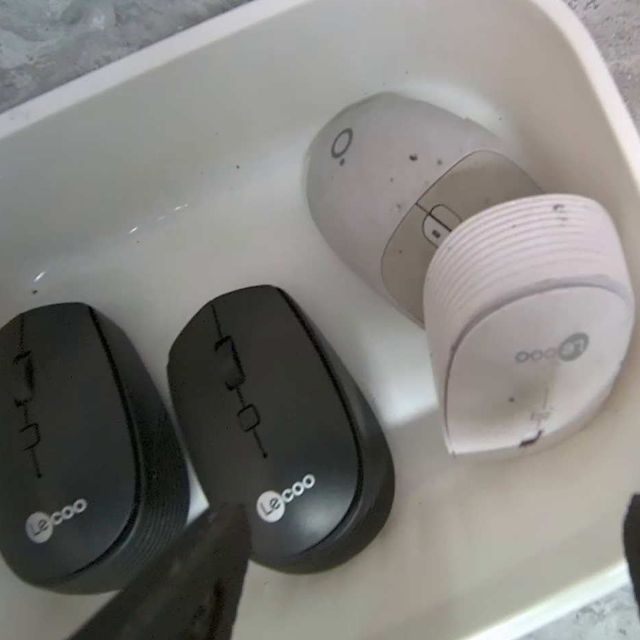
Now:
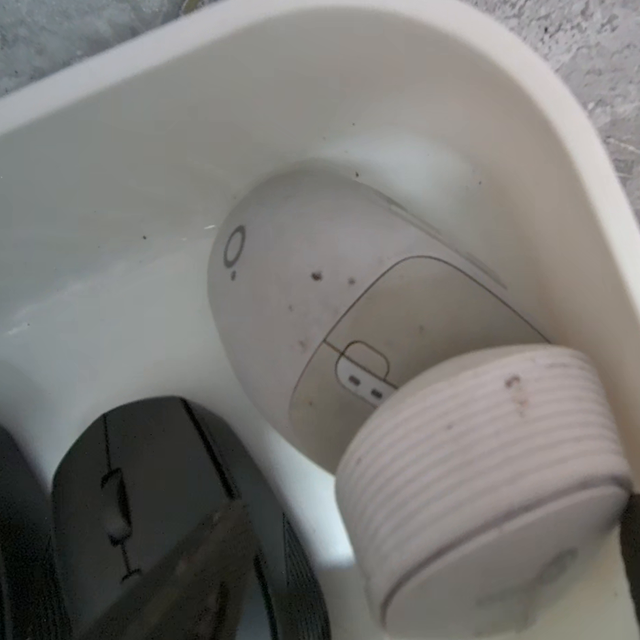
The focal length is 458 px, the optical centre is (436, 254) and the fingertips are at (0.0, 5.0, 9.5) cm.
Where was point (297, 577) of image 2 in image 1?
[370, 430]
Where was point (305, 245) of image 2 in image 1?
[405, 137]
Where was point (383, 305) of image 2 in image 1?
[460, 181]
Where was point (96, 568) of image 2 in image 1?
[214, 410]
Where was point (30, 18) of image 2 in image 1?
[140, 1]
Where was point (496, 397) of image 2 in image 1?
[546, 214]
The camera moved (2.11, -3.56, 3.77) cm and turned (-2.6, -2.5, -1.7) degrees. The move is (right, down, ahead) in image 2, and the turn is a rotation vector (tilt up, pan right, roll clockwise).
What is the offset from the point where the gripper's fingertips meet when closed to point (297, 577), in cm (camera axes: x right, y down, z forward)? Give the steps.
In image 1: (370, 430)
Lens distortion: small
Without the rotation = (370, 430) rotated by (2.6, 2.5, 1.7) degrees = (386, 404)
Parallax in y = 404 - 577 = -173 px
Pixels from centre = 404 - 254 = 150 px
Depth = (focal length × move down - pixels from centre × move ahead) / parallax = (458 × (-3.56) - 150 × 3.77) / (-173) = (-1630.48 - 565.5) / (-173) = -2195.98 / (-173) = 12.7 cm
Right of the camera ≈ -3.9 cm
Down from the camera ≈ 8.4 cm
Offset = (right, down, depth) - fingertips = (-3.9, 8.4, 12.7) - (0.0, 5.0, 9.5) = (-3.9, 3.4, 3.2) cm
Between the fingers? no
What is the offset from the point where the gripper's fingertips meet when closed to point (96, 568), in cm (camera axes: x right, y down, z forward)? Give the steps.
In image 1: (214, 410)
Lens distortion: small
Without the rotation = (214, 410) rotated by (2.6, 2.5, 1.7) degrees = (237, 378)
Parallax in y = 378 - 568 = -190 px
Pixels from centre = 378 - 254 = 124 px
Depth = (focal length × move down - pixels from centre × move ahead) / parallax = (458 × (-3.56) - 124 × 3.77) / (-190) = (-1630.48 - 467.48) / (-190) = -2097.96 / (-190) = 11.0 cm
Right of the camera ≈ -8.2 cm
Down from the camera ≈ 7.0 cm
Offset = (right, down, depth) - fingertips = (-8.2, 7.0, 11.0) - (0.0, 5.0, 9.5) = (-8.2, 2.0, 1.5) cm
Between the fingers? no
